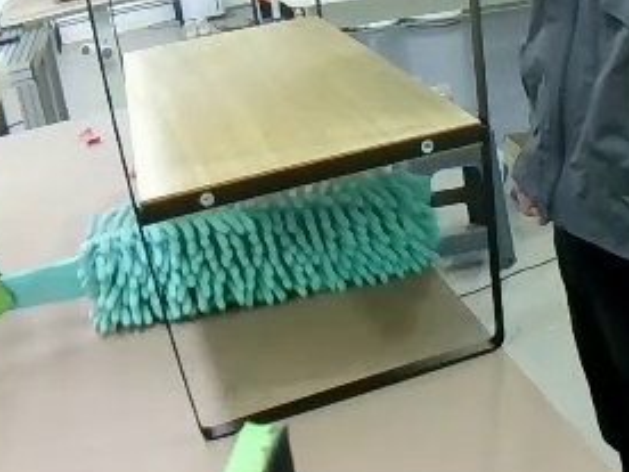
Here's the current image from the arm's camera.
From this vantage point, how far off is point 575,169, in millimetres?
677 mm, roughly.
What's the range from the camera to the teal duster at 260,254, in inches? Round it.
The teal duster at 260,254 sits about 25 in away.
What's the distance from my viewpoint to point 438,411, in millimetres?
Somewhere near 498 mm.
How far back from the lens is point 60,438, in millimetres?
Close to 527 mm.
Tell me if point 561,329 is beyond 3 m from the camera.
No.
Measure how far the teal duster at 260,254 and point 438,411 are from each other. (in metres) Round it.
Around 0.21 m, point to point.
